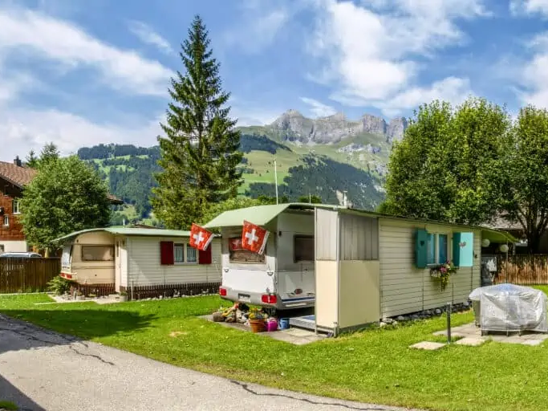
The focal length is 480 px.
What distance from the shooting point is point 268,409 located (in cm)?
657

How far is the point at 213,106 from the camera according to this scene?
133 ft

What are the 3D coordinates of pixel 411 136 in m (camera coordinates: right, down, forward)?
(9.04, -4.52, 31.91)

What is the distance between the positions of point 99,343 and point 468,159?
75.6ft

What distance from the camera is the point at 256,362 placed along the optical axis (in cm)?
947

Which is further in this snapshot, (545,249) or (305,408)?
(545,249)

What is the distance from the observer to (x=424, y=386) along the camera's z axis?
755cm

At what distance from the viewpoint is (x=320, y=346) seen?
10719 millimetres

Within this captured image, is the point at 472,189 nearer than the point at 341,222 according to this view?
No

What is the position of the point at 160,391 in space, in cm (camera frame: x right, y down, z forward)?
(-177, 288, 748)

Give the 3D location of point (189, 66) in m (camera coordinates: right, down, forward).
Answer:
(-7.11, -11.74, 40.70)

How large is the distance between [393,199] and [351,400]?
26.3 metres

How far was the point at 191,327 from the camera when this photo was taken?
13.5 metres

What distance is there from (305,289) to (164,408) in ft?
24.2

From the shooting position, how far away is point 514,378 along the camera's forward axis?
774 cm

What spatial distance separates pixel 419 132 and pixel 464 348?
76.1 feet

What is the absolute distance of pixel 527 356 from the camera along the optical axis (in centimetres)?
906

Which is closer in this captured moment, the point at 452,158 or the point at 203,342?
the point at 203,342

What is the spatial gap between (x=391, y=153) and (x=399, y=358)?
24.5 m

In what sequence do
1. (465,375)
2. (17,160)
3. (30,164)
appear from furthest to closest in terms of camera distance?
(30,164) > (17,160) > (465,375)

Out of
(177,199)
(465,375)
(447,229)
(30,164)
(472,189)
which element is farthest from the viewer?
(30,164)

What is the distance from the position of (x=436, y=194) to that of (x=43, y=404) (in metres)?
24.7

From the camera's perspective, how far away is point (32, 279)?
23.8m
